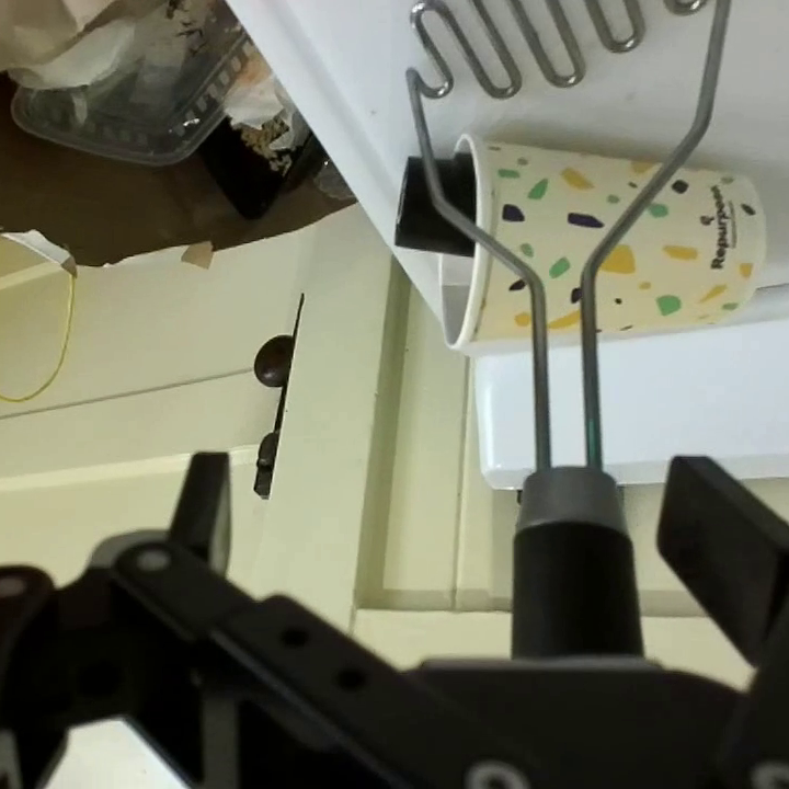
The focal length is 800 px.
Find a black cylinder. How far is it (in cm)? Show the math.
Pixel: (575, 617)
Edges: (513, 591), (636, 587)
Span in pixels = √((636 - 513)² + (591 - 587)²) = 123 px
Physical span ≈ 2.5 cm
Distance = focal length × physical span / span in pixels = 800 × 2.5 / 123 = 16.3 cm
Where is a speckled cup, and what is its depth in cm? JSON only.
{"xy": [677, 275], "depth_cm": 30.0}
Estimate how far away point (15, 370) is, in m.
1.171
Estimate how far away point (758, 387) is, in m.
0.429
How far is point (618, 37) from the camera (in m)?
0.280
